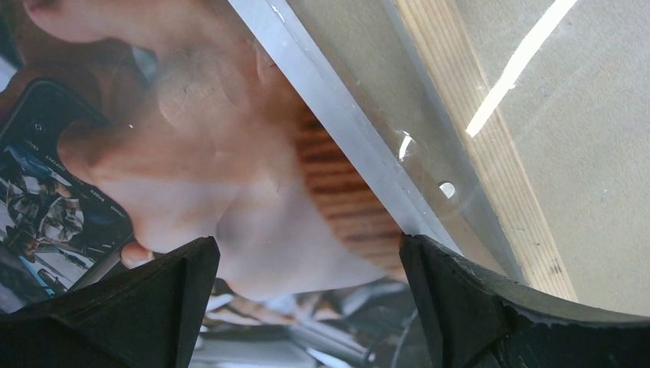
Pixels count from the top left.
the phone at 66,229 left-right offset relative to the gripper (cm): left by 11.9
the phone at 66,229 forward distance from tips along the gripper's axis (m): 0.009
